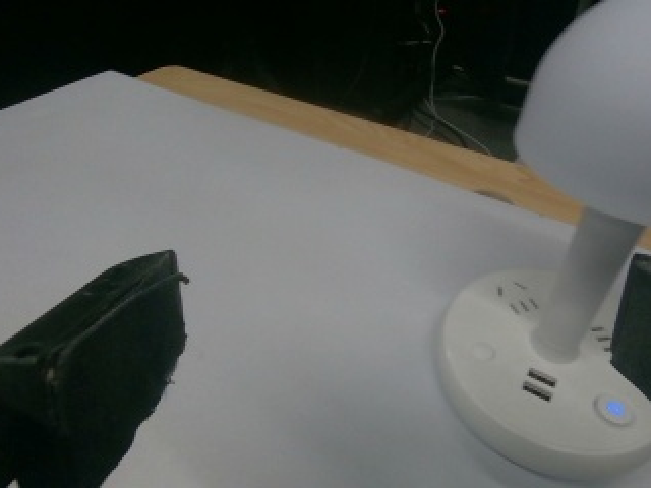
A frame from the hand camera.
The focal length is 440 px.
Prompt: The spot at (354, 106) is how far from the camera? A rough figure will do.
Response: about 67 inches

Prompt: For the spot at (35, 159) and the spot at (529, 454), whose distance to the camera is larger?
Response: the spot at (35, 159)

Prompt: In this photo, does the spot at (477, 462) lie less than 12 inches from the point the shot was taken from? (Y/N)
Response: Y

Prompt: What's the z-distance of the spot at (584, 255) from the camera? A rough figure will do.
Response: about 7 inches

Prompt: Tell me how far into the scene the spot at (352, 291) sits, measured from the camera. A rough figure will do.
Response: about 12 inches

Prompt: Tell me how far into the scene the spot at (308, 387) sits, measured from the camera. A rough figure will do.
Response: about 10 inches

